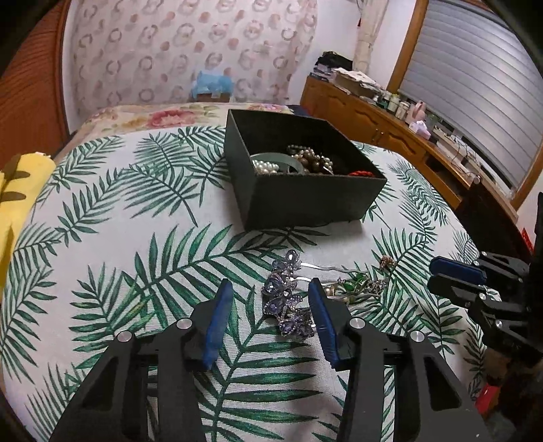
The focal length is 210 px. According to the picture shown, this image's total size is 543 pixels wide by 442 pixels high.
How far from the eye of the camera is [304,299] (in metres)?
0.141

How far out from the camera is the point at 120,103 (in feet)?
4.192

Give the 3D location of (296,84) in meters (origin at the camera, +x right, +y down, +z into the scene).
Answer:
(0.268, -1.581, 1.831)

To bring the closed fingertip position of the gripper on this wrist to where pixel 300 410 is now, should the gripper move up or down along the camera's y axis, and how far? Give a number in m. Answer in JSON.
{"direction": "down", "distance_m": 0.072}

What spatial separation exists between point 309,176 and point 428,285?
0.126 metres

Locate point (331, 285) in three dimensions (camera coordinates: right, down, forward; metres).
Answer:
(0.046, 0.041, 0.152)

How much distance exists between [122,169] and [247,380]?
9.35 inches

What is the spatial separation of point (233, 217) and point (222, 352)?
0.353ft

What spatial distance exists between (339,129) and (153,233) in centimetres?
184.3

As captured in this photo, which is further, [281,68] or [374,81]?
[281,68]

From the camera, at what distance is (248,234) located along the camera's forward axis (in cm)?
16.7

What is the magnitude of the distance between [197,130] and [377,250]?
0.277 metres

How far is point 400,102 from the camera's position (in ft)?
4.092

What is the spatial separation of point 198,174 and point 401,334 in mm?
244

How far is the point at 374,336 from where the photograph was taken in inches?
2.60

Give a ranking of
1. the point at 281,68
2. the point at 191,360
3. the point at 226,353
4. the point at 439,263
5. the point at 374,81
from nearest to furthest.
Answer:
the point at 191,360 → the point at 226,353 → the point at 439,263 → the point at 374,81 → the point at 281,68

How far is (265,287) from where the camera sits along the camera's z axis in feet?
0.454

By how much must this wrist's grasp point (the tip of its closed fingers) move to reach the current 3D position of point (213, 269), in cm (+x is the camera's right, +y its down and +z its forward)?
(-4.0, -0.8, 1.1)

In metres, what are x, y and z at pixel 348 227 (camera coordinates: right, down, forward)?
(0.077, -0.004, 0.200)

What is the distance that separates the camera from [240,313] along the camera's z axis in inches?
4.93

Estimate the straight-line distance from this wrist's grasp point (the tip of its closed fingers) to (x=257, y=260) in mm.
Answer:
29

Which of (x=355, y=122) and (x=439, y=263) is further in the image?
(x=355, y=122)

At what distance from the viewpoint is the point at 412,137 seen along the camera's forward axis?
3.362 feet

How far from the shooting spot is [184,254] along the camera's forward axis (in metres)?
0.143

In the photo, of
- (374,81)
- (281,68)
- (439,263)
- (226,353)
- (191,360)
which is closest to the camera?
(191,360)

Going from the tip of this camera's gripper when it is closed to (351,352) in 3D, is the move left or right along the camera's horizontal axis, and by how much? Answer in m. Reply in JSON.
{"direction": "right", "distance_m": 0.030}
